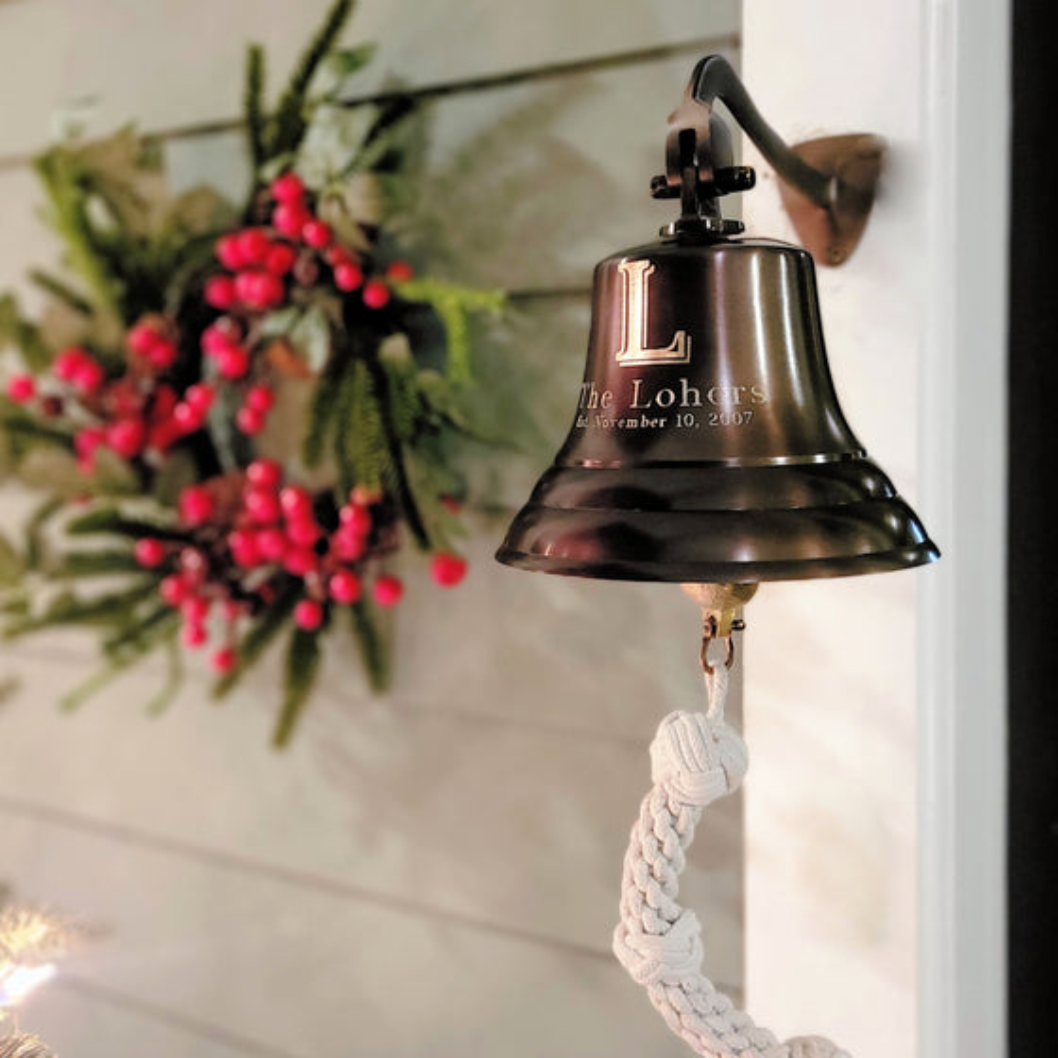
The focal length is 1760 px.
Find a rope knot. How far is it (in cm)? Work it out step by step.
Position in the image: (698, 758)
Endpoints: (654, 737), (741, 779)
Size in the image = sqrt((741 - 654)**2 + (779 - 737)**2) = 97 px
Actual size ~ 4.0 cm
Depth = focal length * actual size / size in the image = 1760 * 4.0 / 97 = 72.6 cm
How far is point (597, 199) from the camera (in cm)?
104.7
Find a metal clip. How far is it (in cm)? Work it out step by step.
Position in the image: (713, 633)
Endpoints: (709, 673), (732, 618)
Size in the image = sqrt((732 - 709)**2 + (673 - 618)**2) = 60 px
Actual size ~ 2.5 cm
Depth = focal length * actual size / size in the image = 1760 * 2.5 / 60 = 73.3 cm
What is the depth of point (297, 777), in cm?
124.4
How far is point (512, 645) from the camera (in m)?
1.12
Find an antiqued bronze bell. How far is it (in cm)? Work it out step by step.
Position in the image: (709, 412)
Endpoints: (698, 72), (724, 582)
Size in the image = sqrt((724 - 698)**2 + (582 - 72)**2) = 511 px
Actual size ~ 20.6 cm
Depth = focal length * actual size / size in the image = 1760 * 20.6 / 511 = 71.0 cm
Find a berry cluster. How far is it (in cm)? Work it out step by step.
Position in the image: (274, 554)
Endpoints: (138, 558), (460, 558)
Size in the image = 460 - 138 = 322 px
Actual size ~ 21.3 cm
Depth = focal length * actual size / size in the image = 1760 * 21.3 / 322 = 116.4 cm
